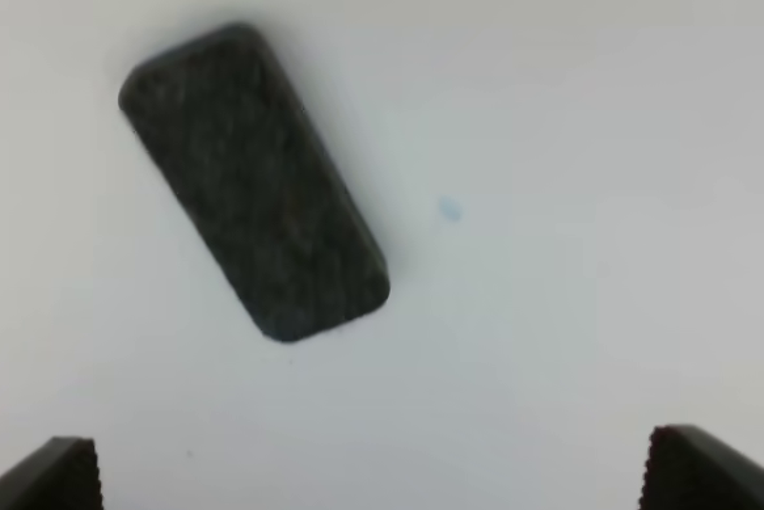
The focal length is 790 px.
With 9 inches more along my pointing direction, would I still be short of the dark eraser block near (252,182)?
no
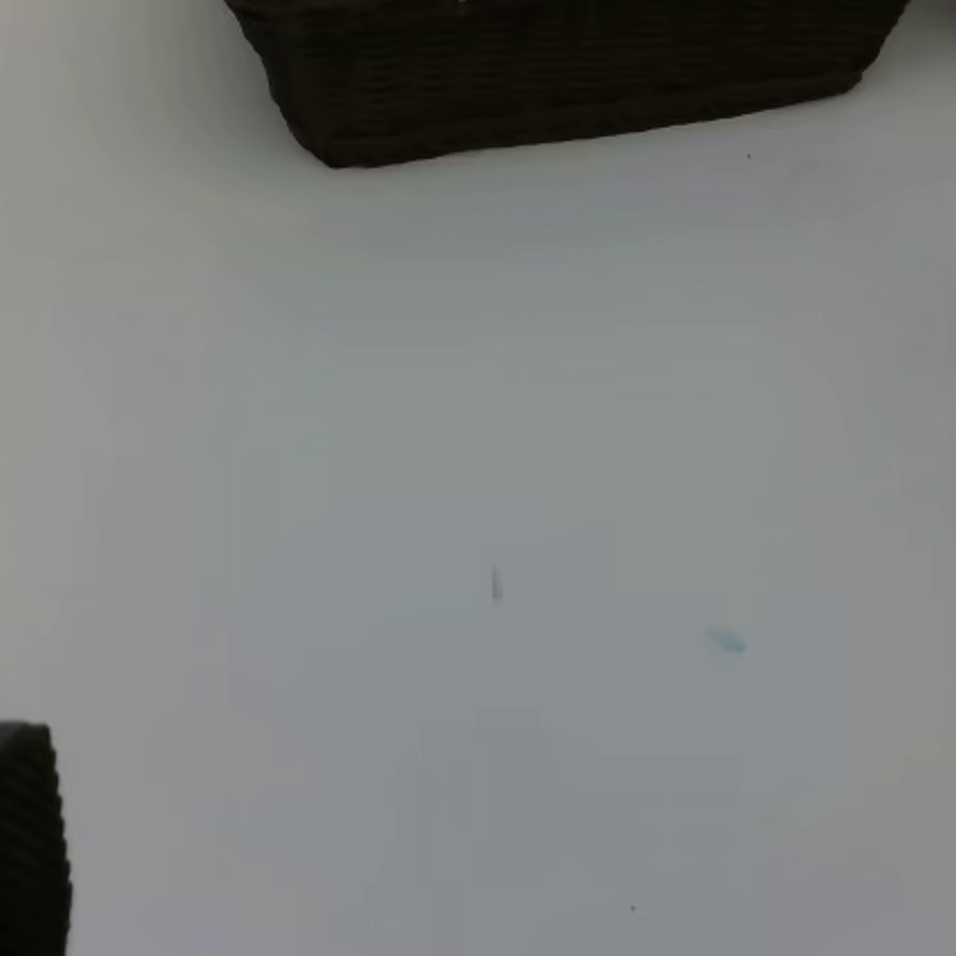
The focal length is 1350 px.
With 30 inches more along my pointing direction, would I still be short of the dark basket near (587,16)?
no
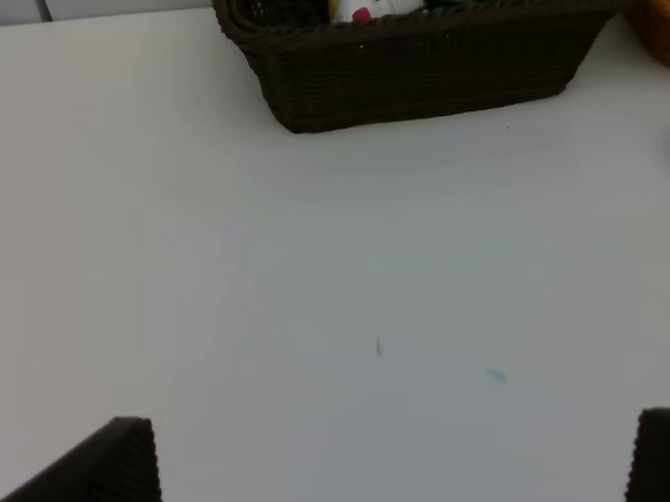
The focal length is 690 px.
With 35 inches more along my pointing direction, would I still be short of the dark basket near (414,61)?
no
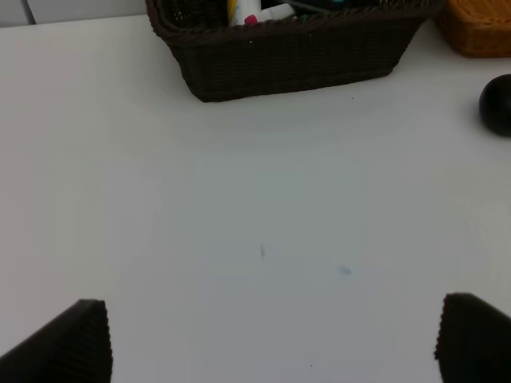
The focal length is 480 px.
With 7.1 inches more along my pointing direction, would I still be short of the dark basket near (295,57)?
yes
